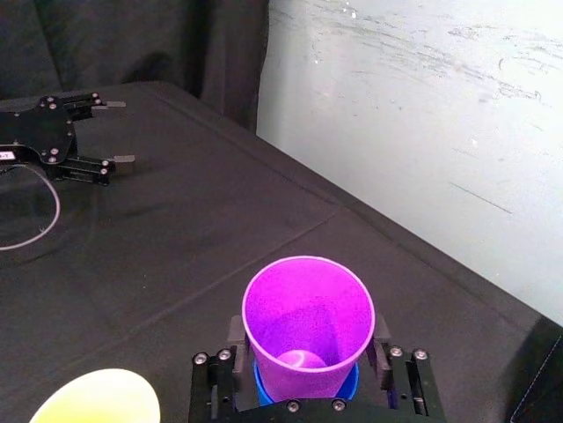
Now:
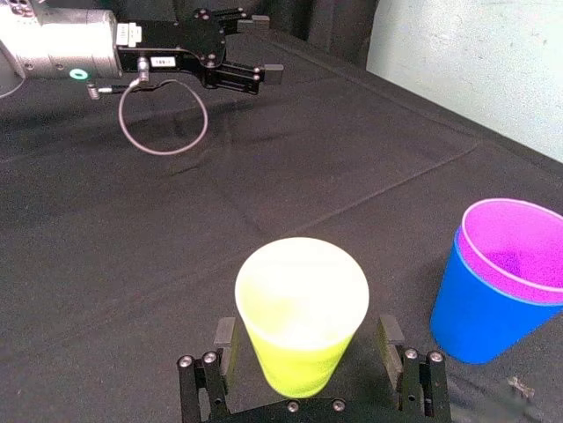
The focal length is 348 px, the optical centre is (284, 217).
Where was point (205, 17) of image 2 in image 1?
[52, 105]
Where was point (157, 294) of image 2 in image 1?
out of view
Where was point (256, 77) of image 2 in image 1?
[103, 170]
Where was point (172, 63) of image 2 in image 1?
[11, 157]
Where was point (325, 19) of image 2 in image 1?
[217, 73]
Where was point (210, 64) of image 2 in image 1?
[52, 160]
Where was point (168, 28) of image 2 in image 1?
[7, 120]
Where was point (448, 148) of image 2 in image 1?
[309, 217]
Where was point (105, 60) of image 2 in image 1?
out of view
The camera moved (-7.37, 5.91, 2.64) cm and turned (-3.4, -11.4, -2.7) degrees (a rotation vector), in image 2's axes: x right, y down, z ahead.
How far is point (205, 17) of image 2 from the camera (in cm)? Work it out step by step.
Match in image 1: (52, 105)
Lens distortion: small
Corrected for the turn = (52, 105) rotated by (3.4, 11.4, 2.7) degrees = (143, 86)
Disparity in y = 86 - 17 = 69 px
Pixels from centre = 86 - 217 = -131 px
Depth = (focal length · move down - pixels from centre · move ahead) / disparity = (348 · 5.91 - (-131) · 2.64) / 69 = (2056.68 - (-345.84)) / 69 = 2402.52 / 69 = 34.8 cm
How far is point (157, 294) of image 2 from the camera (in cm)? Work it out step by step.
Match in image 1: out of view, so can't triangulate
Estimated depth ≈ 26.1 cm
